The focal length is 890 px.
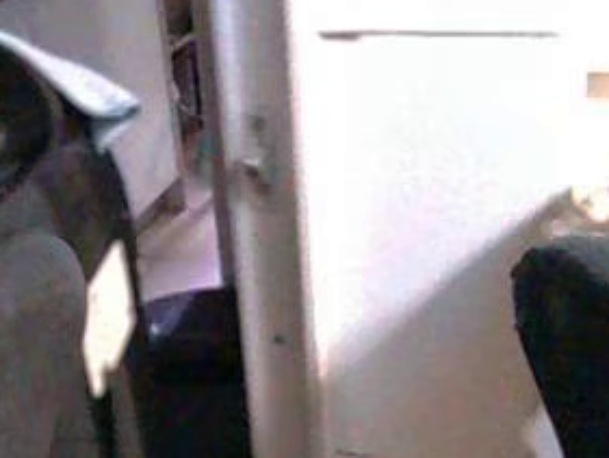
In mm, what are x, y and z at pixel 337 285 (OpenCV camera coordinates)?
(18, 33, 512)

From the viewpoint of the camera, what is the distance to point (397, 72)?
0.447 meters

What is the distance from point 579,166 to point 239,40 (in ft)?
0.602

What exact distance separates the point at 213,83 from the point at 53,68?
0.101 meters

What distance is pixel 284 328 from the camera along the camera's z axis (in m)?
0.528

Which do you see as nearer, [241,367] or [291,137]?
[291,137]

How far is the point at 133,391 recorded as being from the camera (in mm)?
433

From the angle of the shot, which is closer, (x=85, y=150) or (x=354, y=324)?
(x=85, y=150)

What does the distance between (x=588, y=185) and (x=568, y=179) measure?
0.014 meters

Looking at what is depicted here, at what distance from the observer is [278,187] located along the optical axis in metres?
0.484

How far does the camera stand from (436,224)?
18.96 inches

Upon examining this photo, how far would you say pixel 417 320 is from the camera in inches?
20.18

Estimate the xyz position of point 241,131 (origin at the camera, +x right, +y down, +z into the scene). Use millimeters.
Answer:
(-35, -53, 472)

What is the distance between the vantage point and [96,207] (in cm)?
38.4

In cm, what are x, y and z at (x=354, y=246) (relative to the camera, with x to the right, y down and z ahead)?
(2.7, 1.0, 49.8)

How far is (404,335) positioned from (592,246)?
0.427m

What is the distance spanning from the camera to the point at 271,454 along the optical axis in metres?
0.572

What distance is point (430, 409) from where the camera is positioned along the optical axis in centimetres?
53.8

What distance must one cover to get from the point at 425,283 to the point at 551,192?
87mm

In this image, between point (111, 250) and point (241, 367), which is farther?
point (241, 367)

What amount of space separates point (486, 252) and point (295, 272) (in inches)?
4.22
